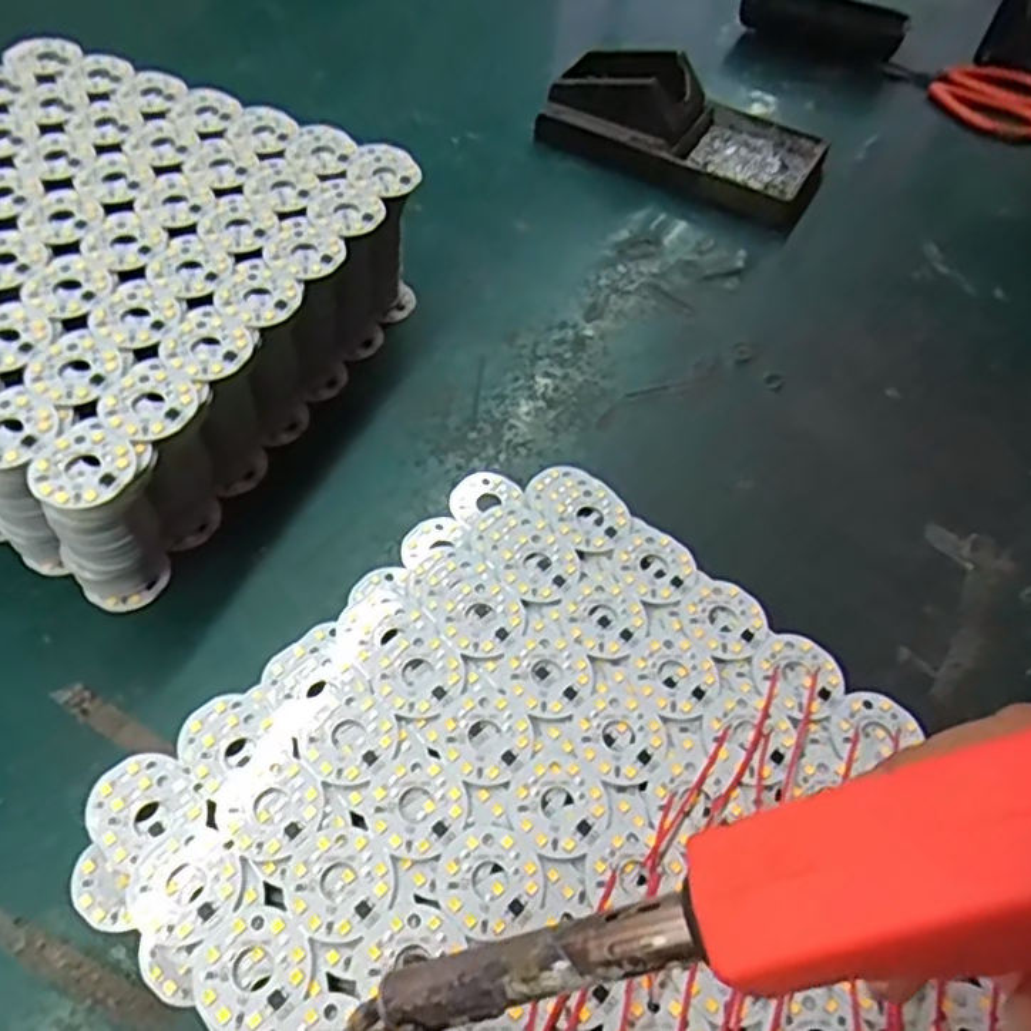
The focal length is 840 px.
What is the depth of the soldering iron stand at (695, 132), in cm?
49.1
